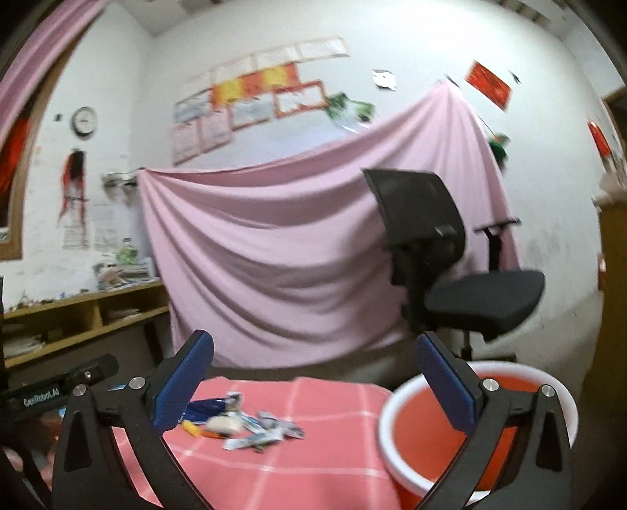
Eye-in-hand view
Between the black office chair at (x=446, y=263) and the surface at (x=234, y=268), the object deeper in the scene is the surface at (x=234, y=268).
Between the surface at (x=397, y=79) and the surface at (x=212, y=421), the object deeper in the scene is the surface at (x=397, y=79).
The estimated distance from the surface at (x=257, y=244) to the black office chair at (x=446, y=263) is 83.0 cm.
